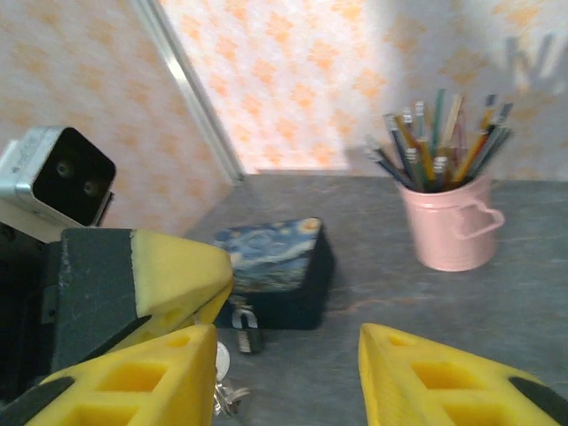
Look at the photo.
Out of the spot at (201, 84) and the small dark padlock at (246, 327), which one is the farther away?
(a) the small dark padlock at (246, 327) (b) the spot at (201, 84)
b
From where this photo was taken, how far away is the blue starry-night tin at (271, 267)?
(a) 84 cm (b) 21 cm (c) 10 cm (d) 42 cm
d
Distance between the blue starry-night tin at (271, 267) and the small dark padlock at (246, 327) please
(a) 8 cm (b) 4 cm
a
What depth does the camera see the spot at (427, 273) at?
(a) 91 cm (b) 42 cm
b
